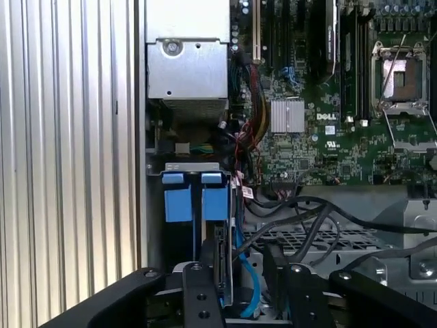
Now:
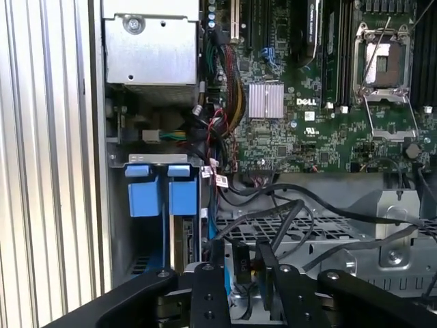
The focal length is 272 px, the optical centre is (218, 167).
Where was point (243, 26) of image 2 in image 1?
[264, 48]
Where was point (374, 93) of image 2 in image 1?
[393, 106]
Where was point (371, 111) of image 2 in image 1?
[391, 124]
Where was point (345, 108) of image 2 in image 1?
[365, 121]
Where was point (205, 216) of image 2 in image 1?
[233, 225]
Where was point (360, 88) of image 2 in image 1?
[379, 102]
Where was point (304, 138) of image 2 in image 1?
[326, 151]
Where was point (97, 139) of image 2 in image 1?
[138, 149]
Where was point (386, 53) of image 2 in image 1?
[403, 69]
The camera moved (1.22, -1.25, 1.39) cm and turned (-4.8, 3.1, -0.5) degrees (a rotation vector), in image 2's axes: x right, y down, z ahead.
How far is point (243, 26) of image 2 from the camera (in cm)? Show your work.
Same point in image 1: (264, 48)
Lens distortion: small
Without the rotation = (264, 48) rotated by (4.8, -3.1, 0.5) degrees = (252, 21)
Shift in x = 252 - 243 = 9 px, too small to triangulate
Depth ≈ 31.9 cm
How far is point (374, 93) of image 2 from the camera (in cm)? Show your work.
Same point in image 1: (393, 106)
Lens distortion: small
Without the rotation = (393, 106) rotated by (4.8, -3.1, 0.5) degrees = (377, 85)
Shift in y = 85 - 93 = -8 px, too small to triangulate
Depth ≈ 34.8 cm
